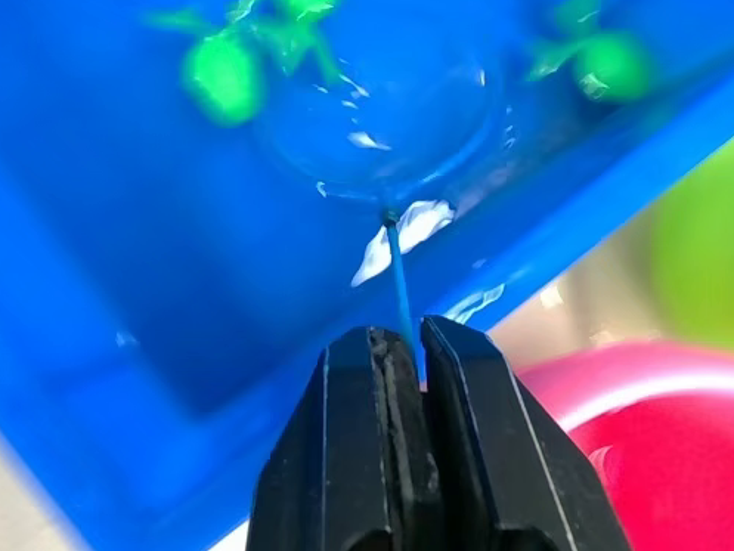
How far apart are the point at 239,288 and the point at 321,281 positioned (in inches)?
0.89

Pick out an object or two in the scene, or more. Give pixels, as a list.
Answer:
- net [393, 161]

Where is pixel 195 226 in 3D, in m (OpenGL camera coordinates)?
(-0.047, 0.013, -0.160)

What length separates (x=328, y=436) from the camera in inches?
2.47

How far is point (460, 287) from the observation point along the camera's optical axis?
0.113 meters

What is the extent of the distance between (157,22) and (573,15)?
0.410 ft

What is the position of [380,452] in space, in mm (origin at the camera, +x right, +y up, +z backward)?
(1, -19, -61)

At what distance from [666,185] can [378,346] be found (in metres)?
0.081

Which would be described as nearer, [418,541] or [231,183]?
[418,541]

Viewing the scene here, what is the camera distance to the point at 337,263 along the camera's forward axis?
0.540ft

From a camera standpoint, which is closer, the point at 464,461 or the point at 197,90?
the point at 464,461

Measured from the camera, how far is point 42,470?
0.091m

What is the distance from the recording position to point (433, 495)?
0.061 meters

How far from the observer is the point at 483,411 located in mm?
65

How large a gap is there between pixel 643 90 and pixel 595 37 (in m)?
0.022

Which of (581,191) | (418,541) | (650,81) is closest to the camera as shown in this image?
(418,541)

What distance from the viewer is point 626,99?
0.584ft

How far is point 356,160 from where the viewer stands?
16.8cm
